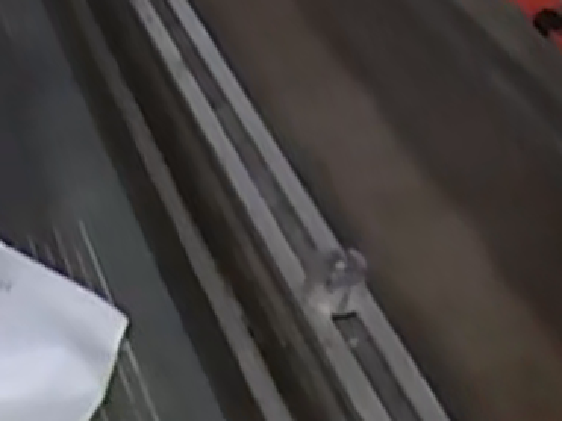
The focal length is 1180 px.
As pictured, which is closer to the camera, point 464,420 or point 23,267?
point 23,267

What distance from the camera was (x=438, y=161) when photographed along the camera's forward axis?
1823mm

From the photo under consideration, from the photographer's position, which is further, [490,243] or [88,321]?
[490,243]

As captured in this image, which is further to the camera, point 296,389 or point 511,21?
point 511,21

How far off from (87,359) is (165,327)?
0.222ft

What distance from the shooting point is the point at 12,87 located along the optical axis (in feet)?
3.494

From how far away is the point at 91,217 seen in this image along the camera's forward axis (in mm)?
838

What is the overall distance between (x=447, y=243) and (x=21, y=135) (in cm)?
90.0

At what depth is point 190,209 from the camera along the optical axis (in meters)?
0.831

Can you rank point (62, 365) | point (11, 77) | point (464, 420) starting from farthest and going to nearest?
point (464, 420) → point (11, 77) → point (62, 365)

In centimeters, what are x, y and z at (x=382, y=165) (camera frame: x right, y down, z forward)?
(15.0, -6.6, 177.2)

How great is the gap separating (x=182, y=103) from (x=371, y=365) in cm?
28.6

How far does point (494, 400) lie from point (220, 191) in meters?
1.046

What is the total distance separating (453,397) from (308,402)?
41.47 inches

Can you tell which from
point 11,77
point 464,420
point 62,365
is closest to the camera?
point 62,365

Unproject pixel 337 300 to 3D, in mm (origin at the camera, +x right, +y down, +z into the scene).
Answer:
(35, 56, 740)

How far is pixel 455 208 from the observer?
1.832 metres

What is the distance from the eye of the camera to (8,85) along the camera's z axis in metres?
1.071

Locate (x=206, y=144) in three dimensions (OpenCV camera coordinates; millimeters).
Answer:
(-55, -49, 882)

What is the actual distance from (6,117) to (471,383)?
0.936 meters

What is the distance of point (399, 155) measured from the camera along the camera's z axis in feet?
5.869

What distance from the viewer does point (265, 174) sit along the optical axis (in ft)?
2.853

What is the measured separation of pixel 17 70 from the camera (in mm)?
1054
